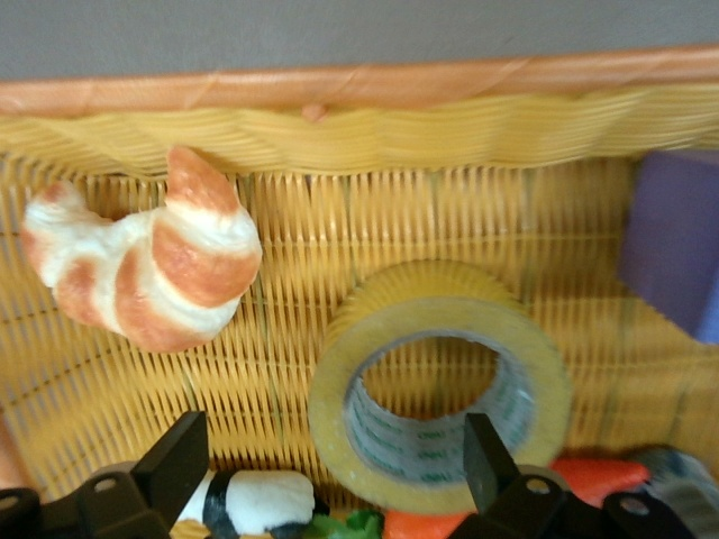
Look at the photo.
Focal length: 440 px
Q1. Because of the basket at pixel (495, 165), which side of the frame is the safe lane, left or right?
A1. Left

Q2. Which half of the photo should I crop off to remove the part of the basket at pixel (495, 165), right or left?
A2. Right

